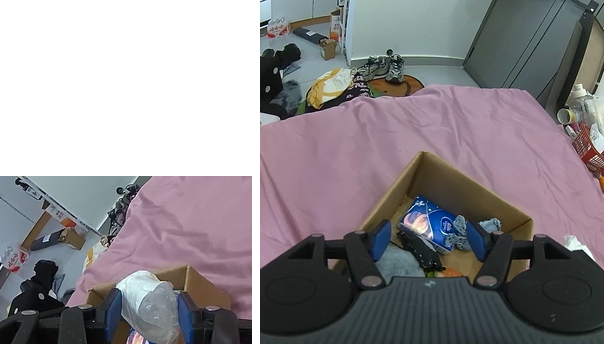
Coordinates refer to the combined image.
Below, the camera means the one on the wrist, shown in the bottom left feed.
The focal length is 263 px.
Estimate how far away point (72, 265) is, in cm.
156.1
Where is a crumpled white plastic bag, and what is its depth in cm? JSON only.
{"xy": [148, 303], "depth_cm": 13.1}
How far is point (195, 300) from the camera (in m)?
0.214
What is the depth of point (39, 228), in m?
2.374
